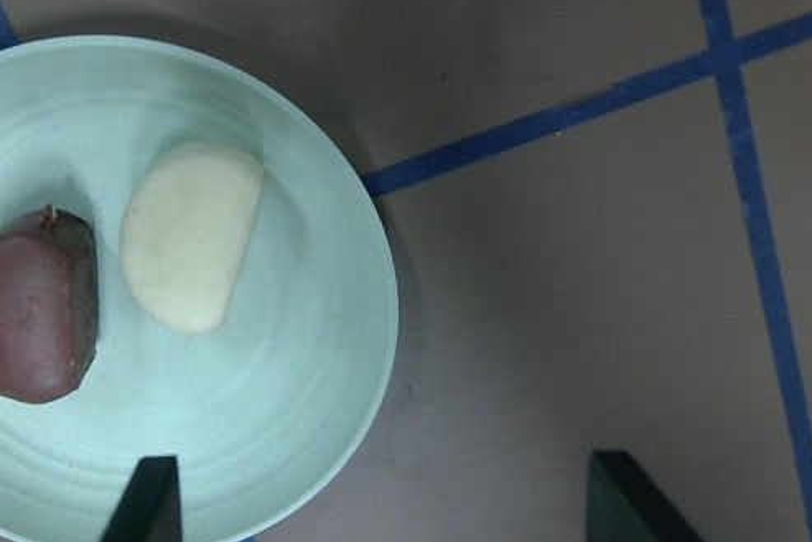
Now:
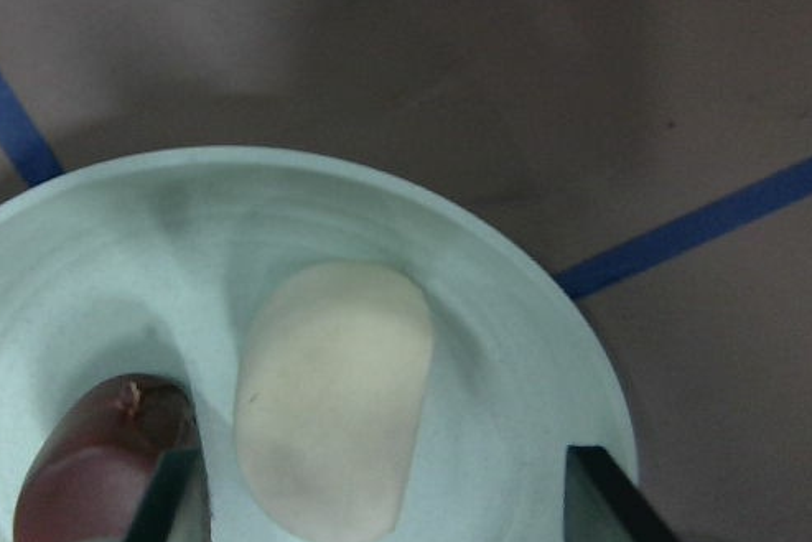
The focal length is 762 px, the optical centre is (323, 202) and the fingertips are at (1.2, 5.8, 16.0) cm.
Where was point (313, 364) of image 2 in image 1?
[177, 190]
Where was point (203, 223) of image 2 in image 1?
[118, 104]
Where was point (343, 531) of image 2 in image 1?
[188, 317]
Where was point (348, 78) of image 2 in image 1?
[229, 15]
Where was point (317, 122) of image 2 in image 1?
[205, 44]
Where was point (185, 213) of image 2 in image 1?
[105, 94]
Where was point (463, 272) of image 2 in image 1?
[296, 160]
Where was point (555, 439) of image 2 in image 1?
[352, 296]
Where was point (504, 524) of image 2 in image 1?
[314, 363]
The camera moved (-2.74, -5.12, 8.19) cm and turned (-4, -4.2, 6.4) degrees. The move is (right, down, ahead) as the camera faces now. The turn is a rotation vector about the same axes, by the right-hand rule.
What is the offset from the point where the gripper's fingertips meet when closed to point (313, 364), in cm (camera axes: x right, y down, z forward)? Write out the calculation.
Same point in image 1: (177, 190)
Lens distortion: small
Corrected for the turn = (177, 190) rotated by (4, 4.2, -6.4) degrees = (230, 150)
Parallax in y = 150 - 364 = -214 px
Pixels from centre = 150 - 202 = -52 px
Depth = (focal length × move down - pixels from centre × move ahead) / parallax = (762 × (-5.12) - (-52) × 8.19) / (-214) = (-3901.44 - (-425.88)) / (-214) = -3475.56 / (-214) = 16.2 cm
Right of the camera = (x - centre x) × depth / focal length = (313 - 323) × 16.2 / 762 = -0.2 cm
Down from the camera = (y - centre y) × depth / focal length = (364 - 202) × 16.2 / 762 = 3.4 cm
Offset = (right, down, depth) - fingertips = (-0.2, 3.4, 16.2) - (1.2, 5.8, 16.0) = (-1.4, -2.4, 0.2) cm
Between the fingers? no
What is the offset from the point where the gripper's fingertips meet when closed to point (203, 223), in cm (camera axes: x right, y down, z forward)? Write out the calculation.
Same point in image 1: (118, 104)
Lens distortion: small
Corrected for the turn = (118, 104) rotated by (4, 4.2, -6.4) degrees = (163, 72)
Parallax in y = 72 - 223 = -151 px
Pixels from centre = 72 - 202 = -130 px
Depth = (focal length × move down - pixels from centre × move ahead) / parallax = (762 × (-5.12) - (-130) × 8.19) / (-151) = (-3901.44 - (-1064.7)) / (-151) = -2836.74 / (-151) = 18.8 cm
Right of the camera = (x - centre x) × depth / focal length = (203 - 323) × 18.8 / 762 = -3.0 cm
Down from the camera = (y - centre y) × depth / focal length = (223 - 202) × 18.8 / 762 = 0.5 cm
Offset = (right, down, depth) - fingertips = (-3.0, 0.5, 18.8) - (1.2, 5.8, 16.0) = (-4.2, -5.3, 2.8) cm
Between the fingers? no
